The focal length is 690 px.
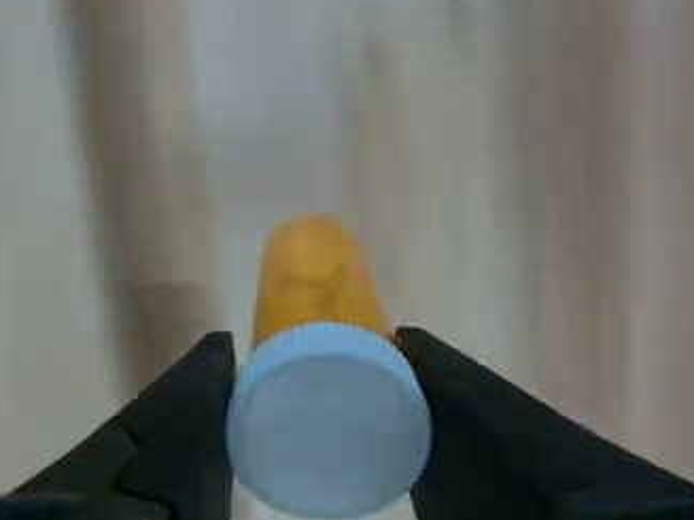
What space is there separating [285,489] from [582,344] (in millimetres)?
168

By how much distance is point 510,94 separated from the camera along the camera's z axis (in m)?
0.21

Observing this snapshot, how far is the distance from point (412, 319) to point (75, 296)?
4.22 inches

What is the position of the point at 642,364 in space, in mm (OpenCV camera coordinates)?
(93, 33, 235)

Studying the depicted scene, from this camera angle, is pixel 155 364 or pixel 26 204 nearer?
pixel 26 204

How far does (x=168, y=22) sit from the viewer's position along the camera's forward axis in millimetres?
200

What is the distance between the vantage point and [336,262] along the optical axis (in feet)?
0.40

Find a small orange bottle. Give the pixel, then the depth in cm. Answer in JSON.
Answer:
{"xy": [315, 281], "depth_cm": 11.4}

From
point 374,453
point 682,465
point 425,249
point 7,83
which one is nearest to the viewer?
point 374,453

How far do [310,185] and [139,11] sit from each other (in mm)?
74

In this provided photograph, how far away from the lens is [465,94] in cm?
21.0

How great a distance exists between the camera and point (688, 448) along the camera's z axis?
0.799 ft

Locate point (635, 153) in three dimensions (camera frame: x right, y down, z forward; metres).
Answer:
(0.085, -0.032, 0.217)

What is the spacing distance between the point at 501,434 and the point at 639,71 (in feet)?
0.56

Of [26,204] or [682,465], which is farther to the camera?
[682,465]

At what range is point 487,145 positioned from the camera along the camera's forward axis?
215 millimetres

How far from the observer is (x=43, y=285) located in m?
0.17

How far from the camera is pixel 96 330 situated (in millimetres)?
177
